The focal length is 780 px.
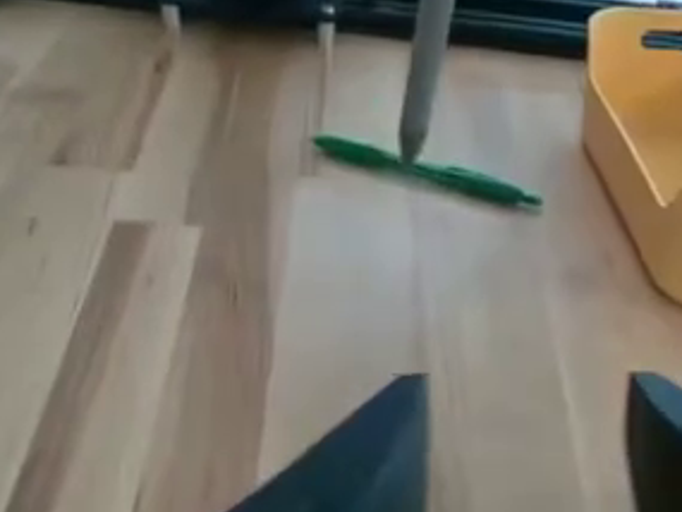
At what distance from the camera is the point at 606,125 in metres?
0.441

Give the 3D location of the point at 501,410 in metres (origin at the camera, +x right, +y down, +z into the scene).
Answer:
(0.073, 0.070, 0.342)

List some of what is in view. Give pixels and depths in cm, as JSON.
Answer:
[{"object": "green pen", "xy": [439, 175], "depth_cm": 45.6}]

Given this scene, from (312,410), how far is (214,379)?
0.045 meters

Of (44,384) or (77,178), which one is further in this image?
(77,178)

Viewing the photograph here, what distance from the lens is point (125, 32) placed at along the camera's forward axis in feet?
1.805

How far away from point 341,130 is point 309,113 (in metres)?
0.025

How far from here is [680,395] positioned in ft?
0.295

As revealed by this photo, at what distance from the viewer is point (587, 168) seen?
0.477 metres

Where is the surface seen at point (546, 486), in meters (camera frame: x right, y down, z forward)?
(0.087, 0.097, 0.315)

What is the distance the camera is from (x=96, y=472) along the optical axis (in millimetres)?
314

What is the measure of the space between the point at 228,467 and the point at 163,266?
0.118 meters

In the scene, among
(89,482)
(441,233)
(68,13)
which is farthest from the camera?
(68,13)

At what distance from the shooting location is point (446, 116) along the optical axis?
508 millimetres

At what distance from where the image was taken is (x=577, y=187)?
46.3 centimetres

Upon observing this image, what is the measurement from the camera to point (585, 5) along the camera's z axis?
1.959 ft

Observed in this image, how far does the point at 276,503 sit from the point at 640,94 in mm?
494
